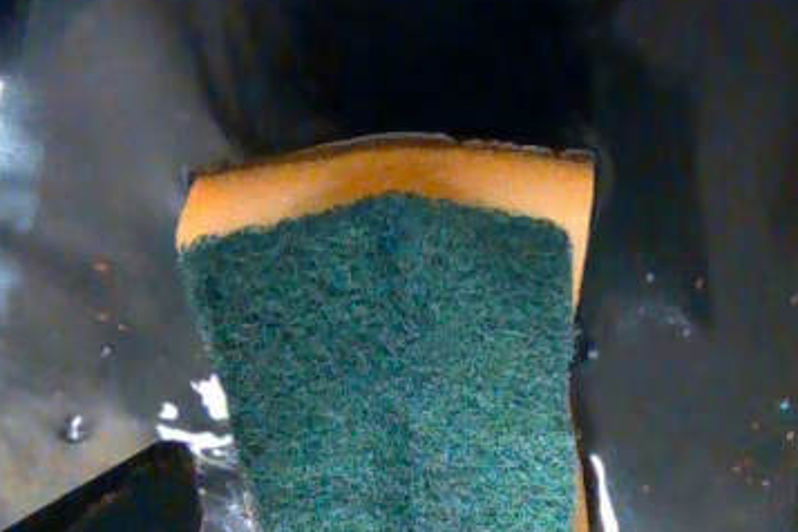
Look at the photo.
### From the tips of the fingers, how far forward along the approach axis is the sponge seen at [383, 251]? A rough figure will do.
The approach-axis offset between the TCP and the sponge is 1 cm.

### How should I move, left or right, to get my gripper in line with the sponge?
The sponge is positioned to the gripper's left.

